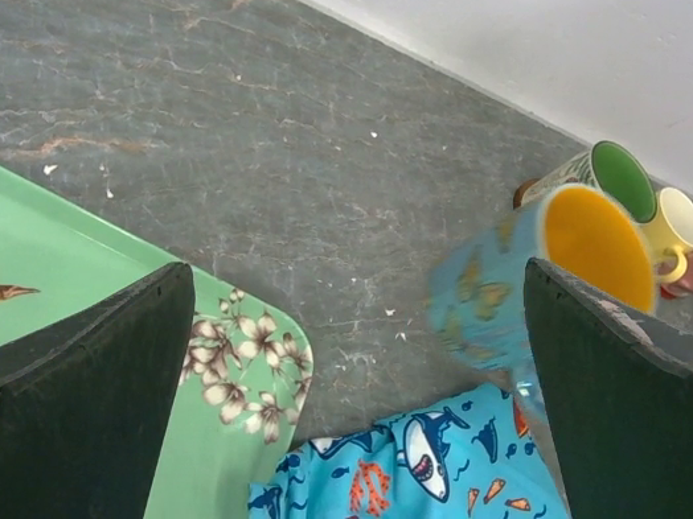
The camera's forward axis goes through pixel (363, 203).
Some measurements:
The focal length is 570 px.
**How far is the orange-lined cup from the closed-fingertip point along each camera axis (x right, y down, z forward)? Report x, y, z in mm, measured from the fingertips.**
(129, -4, 193)

